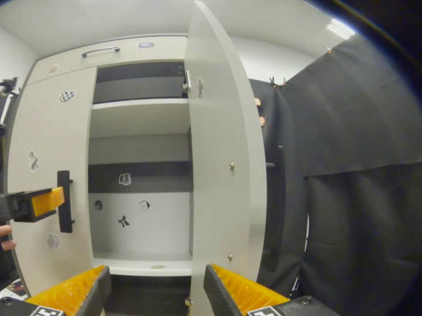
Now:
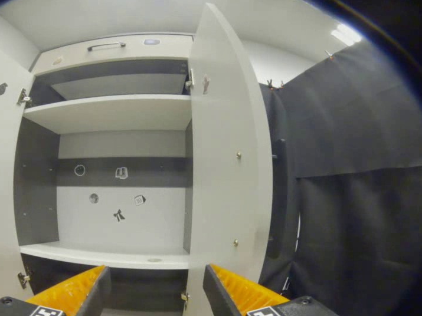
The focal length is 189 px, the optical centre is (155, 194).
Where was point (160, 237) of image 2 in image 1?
[165, 242]
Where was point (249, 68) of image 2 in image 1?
[239, 68]
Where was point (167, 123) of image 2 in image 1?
[167, 127]
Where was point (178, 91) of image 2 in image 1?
[177, 94]
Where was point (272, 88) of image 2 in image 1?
[275, 85]
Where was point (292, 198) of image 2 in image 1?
[300, 198]
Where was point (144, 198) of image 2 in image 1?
[148, 204]
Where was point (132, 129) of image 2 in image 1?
[133, 135]
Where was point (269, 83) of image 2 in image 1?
[271, 81]
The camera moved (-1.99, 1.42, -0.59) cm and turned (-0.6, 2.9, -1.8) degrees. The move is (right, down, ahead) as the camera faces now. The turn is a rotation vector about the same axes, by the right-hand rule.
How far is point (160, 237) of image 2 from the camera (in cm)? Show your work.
In image 1: (165, 242)
Lens distortion: too large to triangulate
Depth ≈ 70.4 cm
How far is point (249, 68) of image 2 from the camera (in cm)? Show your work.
In image 1: (239, 68)
Lens distortion: too large to triangulate
Depth ≈ 13.5 cm
